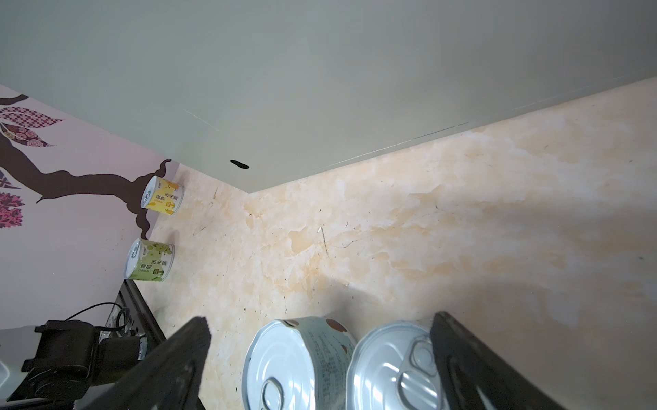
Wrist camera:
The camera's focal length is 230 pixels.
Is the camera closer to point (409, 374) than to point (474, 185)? Yes.
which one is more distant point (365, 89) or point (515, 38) point (365, 89)
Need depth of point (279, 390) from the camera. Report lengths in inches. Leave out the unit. 6.2
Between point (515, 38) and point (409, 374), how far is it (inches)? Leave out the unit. 6.9
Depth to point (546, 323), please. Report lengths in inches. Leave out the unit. 5.2
